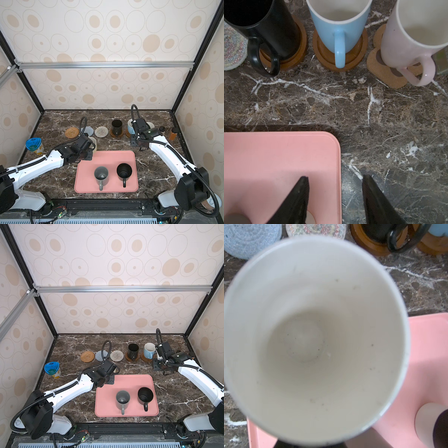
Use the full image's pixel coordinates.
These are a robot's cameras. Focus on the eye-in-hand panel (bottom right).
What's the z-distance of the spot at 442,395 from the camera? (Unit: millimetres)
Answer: about 269 millimetres
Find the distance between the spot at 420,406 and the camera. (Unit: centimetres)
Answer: about 25.3 centimetres
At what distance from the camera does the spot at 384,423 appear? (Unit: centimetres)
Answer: about 22.9 centimetres
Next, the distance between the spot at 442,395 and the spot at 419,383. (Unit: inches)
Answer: about 1.9 inches
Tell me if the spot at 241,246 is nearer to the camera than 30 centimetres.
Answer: yep
